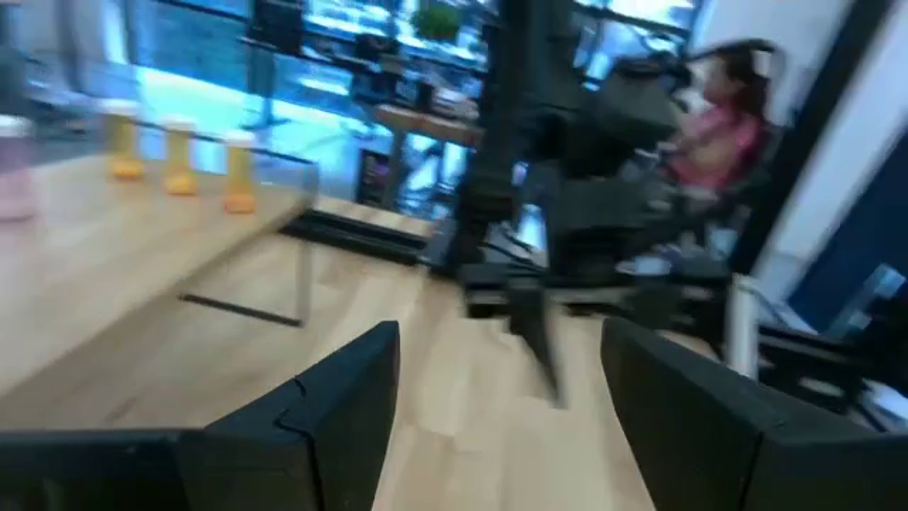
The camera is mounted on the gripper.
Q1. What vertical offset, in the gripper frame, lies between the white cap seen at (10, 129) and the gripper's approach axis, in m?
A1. 0.036 up

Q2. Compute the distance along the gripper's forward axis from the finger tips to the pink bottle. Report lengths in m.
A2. 0.190

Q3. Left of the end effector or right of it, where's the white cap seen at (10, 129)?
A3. left

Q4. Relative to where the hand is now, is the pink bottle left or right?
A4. left

